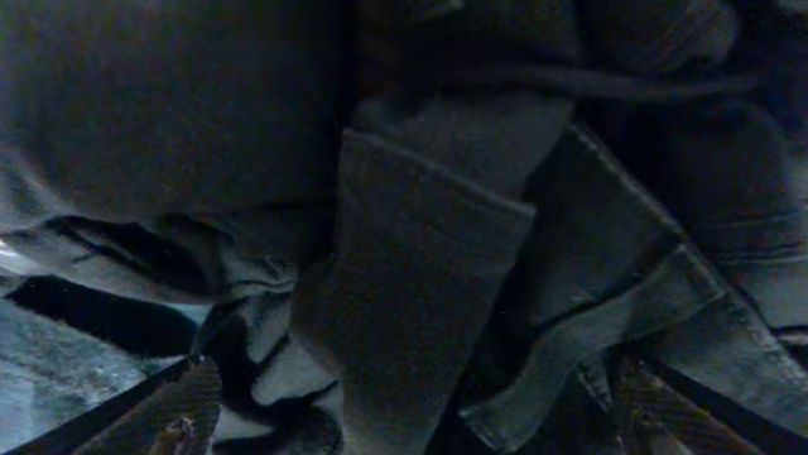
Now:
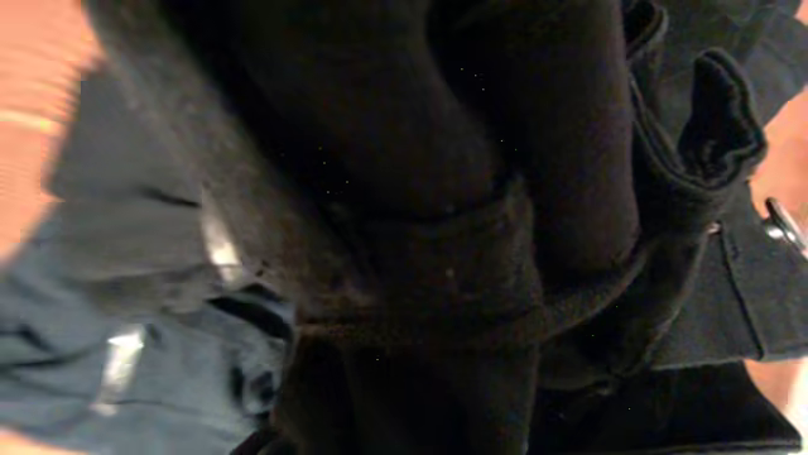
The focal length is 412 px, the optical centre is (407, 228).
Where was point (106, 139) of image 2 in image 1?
out of view
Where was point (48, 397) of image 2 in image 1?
out of view
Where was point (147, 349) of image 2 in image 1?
out of view
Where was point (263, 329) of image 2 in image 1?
[132, 346]
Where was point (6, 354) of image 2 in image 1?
out of view
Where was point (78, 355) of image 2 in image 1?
out of view
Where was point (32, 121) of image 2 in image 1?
out of view
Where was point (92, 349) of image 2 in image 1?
out of view
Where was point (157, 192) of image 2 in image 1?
out of view
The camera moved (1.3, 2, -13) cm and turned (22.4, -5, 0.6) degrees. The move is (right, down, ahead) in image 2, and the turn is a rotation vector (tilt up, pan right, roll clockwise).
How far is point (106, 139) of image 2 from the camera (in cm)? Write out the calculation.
Same point in image 1: out of view, so can't triangulate
Depth by eye: about 21.7 cm
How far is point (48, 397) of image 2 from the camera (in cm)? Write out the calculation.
Same point in image 1: out of view, so can't triangulate
Depth by eye: about 22.8 cm
